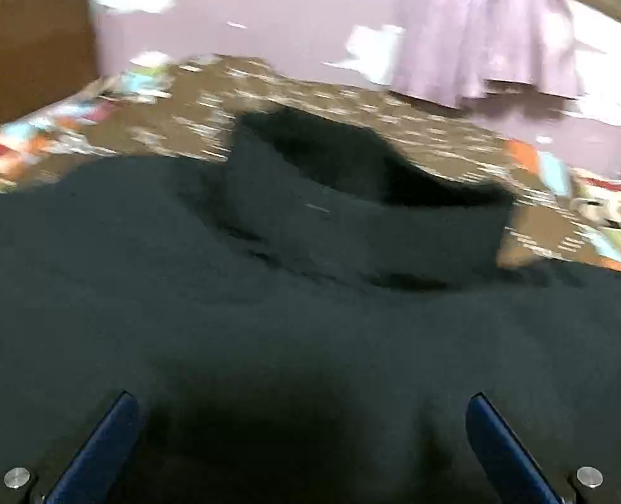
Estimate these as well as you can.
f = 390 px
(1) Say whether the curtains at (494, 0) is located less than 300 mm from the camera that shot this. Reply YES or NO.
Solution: NO.
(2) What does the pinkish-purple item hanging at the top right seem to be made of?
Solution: It seems to be made of soft fabric.
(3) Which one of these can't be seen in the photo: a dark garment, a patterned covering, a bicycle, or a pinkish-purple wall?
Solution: Bicycle
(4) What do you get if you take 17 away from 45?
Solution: 28
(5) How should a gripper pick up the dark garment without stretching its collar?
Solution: Grip a fold gently
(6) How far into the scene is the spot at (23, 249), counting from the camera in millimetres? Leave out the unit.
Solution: 196
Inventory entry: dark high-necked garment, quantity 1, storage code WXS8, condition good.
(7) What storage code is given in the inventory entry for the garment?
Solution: WXS8
